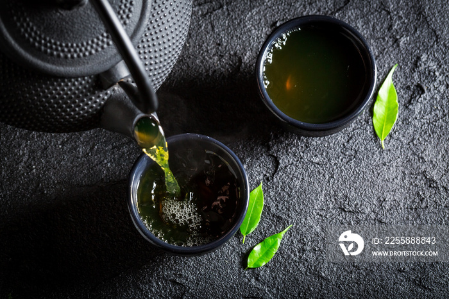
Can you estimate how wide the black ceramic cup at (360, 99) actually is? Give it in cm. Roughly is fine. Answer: approx. 8cm
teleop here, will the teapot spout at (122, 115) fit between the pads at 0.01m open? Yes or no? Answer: no
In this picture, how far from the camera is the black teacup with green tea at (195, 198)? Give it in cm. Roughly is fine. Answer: approx. 48cm
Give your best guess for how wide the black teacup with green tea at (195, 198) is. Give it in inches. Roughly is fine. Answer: approx. 3in
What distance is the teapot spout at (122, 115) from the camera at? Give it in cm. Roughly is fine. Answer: approx. 39cm
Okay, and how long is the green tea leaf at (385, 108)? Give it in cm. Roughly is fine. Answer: approx. 6cm
